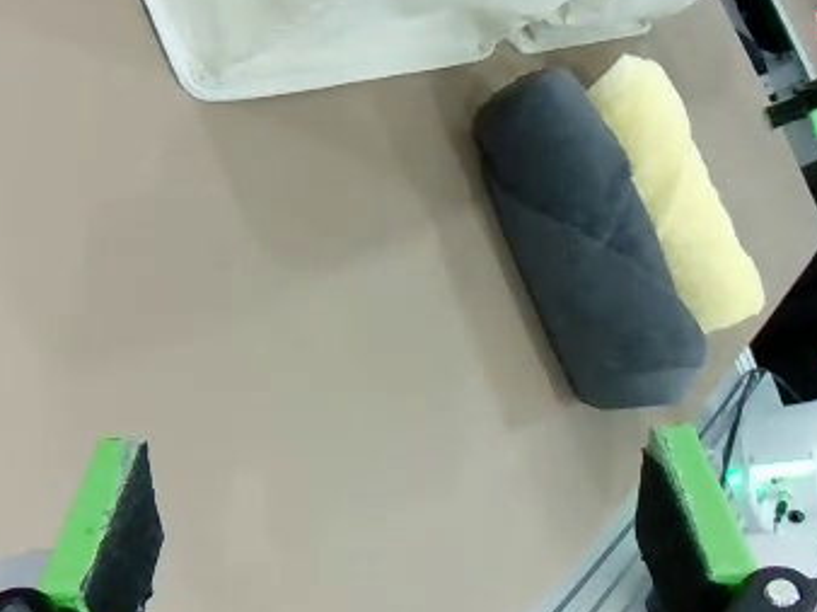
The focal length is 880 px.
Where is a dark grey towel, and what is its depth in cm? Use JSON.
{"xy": [632, 349], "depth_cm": 50.2}
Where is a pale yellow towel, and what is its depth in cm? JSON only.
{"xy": [641, 107], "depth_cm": 64.1}
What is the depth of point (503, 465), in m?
0.486
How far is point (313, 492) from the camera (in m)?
0.392
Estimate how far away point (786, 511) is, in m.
0.942
